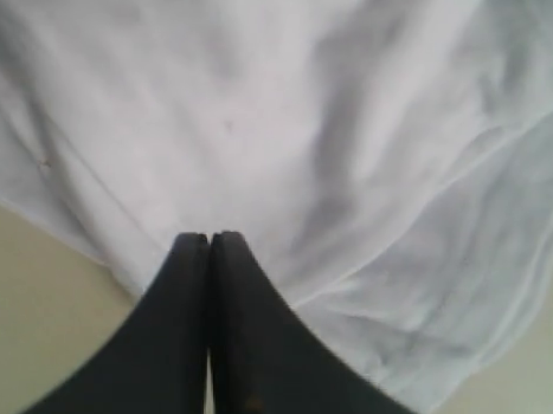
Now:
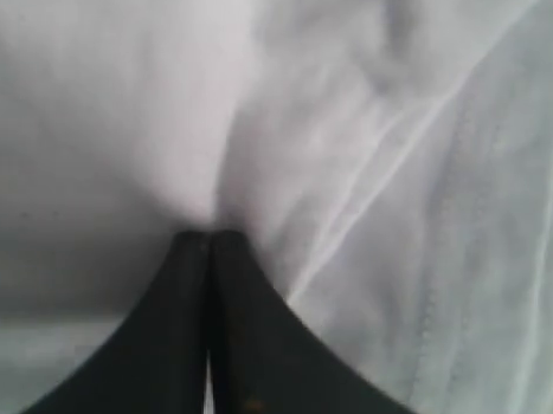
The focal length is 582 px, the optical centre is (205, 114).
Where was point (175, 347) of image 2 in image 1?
on the gripper
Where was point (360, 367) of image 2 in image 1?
[410, 267]
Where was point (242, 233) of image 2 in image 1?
moved
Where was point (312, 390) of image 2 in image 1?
on the gripper
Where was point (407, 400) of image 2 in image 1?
[433, 297]
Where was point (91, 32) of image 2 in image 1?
[326, 21]
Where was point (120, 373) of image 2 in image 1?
on the gripper
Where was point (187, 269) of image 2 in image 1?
on the gripper
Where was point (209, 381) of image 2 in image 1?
on the gripper
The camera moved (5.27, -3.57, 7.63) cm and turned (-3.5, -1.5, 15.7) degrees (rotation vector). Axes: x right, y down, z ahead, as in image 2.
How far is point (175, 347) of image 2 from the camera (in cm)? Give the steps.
Same point in image 1: it moves with the camera, so can't triangulate
Depth by eye: about 7.6 cm
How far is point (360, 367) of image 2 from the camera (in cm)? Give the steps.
Same point in image 1: (410, 267)
Lens distortion: small
With the camera's turn undone = (410, 267) rotated by (3.5, 1.5, -15.7) degrees = (454, 169)
Shift in y = 169 - 367 = -198 px
Pixels from centre = 169 - 114 = 55 px
Depth = (focal length * move down - pixels from centre * move ahead) / shift = (582 * (-3.57) - 55 * 7.63) / (-198) = (-2077.74 - 419.65) / (-198) = -2497.39 / (-198) = 12.6 cm
